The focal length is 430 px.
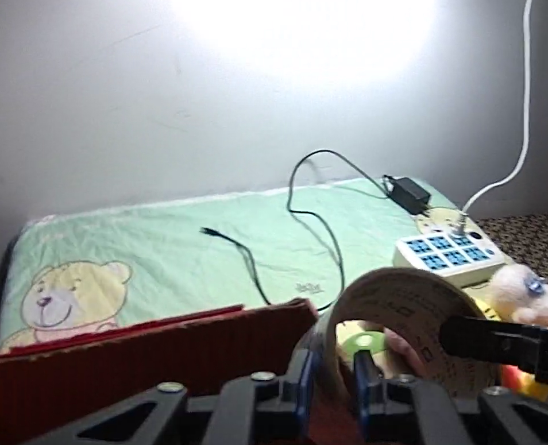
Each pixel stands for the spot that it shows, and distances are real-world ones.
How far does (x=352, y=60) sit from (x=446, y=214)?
0.327m

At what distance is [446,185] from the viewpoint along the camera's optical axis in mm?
917

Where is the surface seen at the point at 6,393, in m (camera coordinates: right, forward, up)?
(-0.213, 0.264, -0.123)

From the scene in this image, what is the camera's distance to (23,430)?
0.938 ft

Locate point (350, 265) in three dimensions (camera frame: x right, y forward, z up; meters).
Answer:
(0.107, 0.596, -0.061)

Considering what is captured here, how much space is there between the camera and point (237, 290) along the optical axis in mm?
537

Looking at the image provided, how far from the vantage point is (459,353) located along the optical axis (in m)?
0.159

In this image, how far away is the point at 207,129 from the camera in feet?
2.212

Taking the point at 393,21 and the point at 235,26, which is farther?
the point at 393,21

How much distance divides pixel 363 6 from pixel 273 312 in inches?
21.59

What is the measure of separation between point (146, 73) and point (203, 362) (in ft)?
1.457

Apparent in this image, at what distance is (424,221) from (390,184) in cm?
11.3

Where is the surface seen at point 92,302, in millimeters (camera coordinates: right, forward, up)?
(-228, 492, -93)

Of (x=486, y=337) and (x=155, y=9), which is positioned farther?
(x=155, y=9)

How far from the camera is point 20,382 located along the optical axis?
0.266 meters

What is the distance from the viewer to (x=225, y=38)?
1.983ft

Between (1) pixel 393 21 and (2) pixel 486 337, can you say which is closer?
(2) pixel 486 337

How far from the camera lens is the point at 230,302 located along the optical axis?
517 millimetres

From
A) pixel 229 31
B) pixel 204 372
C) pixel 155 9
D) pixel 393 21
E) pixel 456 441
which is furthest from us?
pixel 393 21

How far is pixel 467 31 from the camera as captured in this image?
2.355ft

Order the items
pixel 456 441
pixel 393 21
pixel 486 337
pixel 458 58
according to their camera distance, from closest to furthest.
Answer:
pixel 456 441 → pixel 486 337 → pixel 393 21 → pixel 458 58

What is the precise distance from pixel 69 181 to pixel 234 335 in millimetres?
454

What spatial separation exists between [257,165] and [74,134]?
1.035 feet
